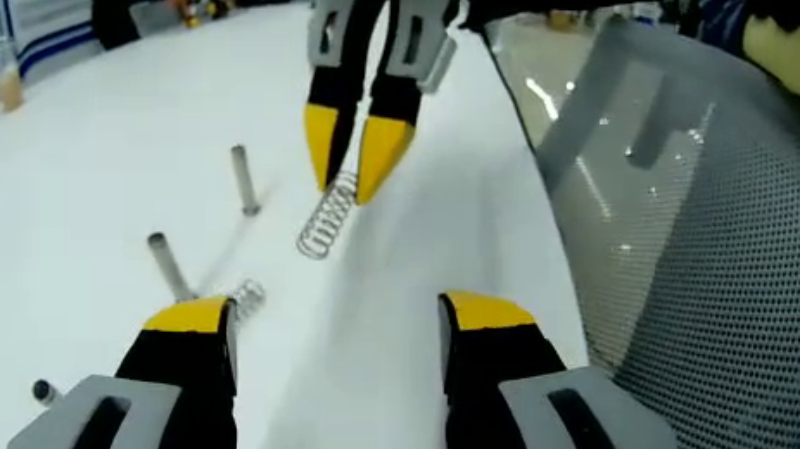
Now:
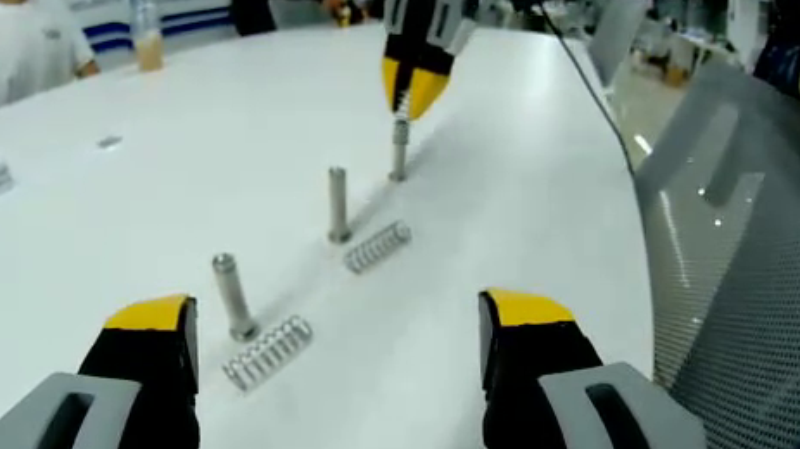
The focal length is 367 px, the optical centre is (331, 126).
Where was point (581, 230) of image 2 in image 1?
[481, 236]
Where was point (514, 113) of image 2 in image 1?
hidden
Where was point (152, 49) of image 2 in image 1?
[12, 85]
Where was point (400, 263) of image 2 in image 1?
[262, 325]
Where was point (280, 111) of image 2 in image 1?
[132, 139]
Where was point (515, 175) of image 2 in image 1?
[394, 177]
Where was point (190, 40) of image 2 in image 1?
[63, 60]
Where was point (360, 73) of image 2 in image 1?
[219, 75]
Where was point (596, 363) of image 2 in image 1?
on the gripper
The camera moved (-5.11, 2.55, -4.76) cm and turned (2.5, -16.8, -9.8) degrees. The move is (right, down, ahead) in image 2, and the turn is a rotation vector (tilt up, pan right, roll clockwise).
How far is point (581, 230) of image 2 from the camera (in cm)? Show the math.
Match in image 1: (481, 236)
Lens distortion: too large to triangulate
Estimated depth ≈ 24.4 cm
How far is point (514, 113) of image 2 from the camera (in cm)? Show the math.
Match in image 1: hidden, so can't triangulate
Estimated depth ≈ 49.8 cm
